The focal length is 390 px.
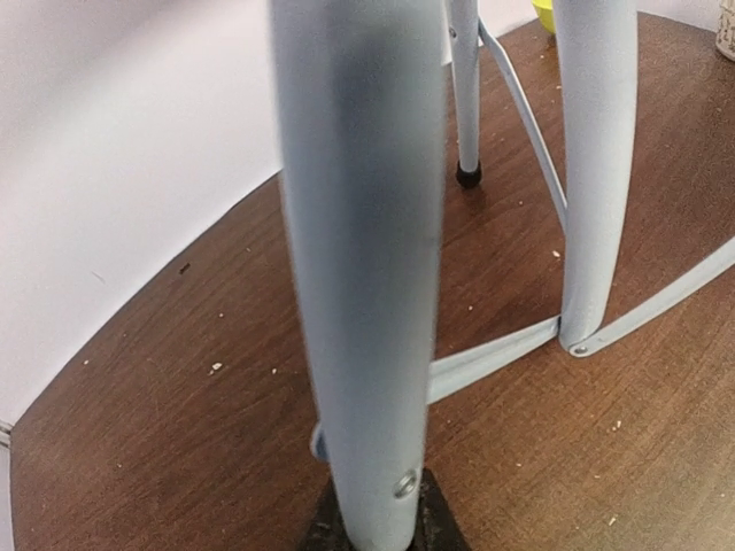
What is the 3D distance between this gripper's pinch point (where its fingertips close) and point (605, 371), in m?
0.147

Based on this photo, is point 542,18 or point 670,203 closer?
point 670,203

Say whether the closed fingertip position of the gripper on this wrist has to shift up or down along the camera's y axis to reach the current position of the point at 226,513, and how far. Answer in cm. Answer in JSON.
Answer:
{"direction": "down", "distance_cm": 8.8}

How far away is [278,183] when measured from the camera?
15.39 inches

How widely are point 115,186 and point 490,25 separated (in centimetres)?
53.1

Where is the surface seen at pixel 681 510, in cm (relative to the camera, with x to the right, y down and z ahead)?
(14.4, 10.6, 12.2)

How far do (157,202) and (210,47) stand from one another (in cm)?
17.2

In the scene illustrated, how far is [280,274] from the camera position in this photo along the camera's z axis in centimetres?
30.4

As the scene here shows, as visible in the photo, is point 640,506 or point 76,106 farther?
point 76,106

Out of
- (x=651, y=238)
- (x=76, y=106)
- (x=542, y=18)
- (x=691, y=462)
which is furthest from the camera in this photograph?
(x=542, y=18)

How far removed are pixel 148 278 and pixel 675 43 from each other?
0.717 metres

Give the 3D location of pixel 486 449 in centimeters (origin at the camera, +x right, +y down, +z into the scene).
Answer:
(5.5, 8.2, 17.9)

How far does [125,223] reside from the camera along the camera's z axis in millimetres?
356

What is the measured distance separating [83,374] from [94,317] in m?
0.079

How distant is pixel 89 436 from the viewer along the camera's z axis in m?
0.276

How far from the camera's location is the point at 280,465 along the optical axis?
0.209 meters

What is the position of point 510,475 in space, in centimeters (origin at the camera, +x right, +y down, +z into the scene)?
(6.5, 9.2, 16.6)

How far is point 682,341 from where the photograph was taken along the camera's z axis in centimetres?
16.7

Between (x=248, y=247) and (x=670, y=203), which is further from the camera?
(x=248, y=247)

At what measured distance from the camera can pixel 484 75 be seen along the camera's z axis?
1.285 feet

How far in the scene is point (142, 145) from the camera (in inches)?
12.82

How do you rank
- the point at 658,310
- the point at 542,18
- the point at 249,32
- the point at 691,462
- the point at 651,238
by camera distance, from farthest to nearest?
the point at 542,18 > the point at 249,32 > the point at 651,238 > the point at 658,310 > the point at 691,462

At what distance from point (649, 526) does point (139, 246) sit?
0.494 m

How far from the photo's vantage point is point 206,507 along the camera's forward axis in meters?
0.205

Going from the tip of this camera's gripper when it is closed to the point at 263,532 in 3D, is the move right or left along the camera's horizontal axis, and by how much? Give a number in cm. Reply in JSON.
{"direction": "left", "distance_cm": 6.7}

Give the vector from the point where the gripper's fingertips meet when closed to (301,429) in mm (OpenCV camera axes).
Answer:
(-47, 33, 126)

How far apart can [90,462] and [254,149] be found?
361 millimetres
